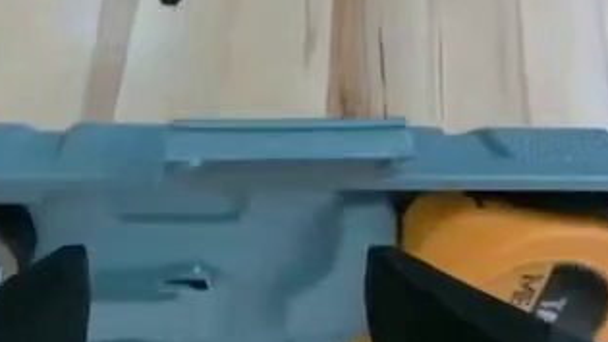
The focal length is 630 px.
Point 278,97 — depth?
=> 28.6 cm
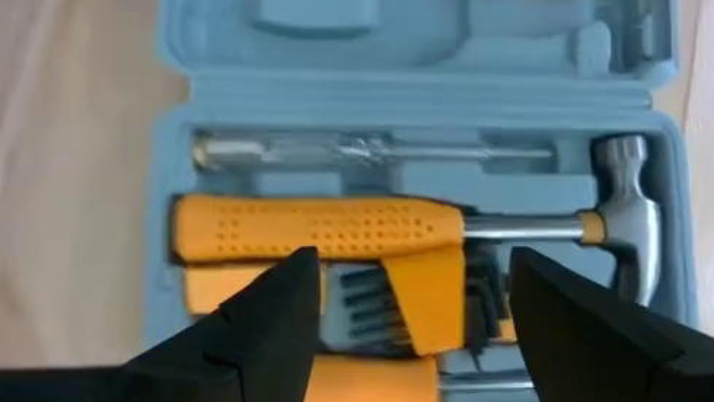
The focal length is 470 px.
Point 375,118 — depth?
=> 17.5 cm
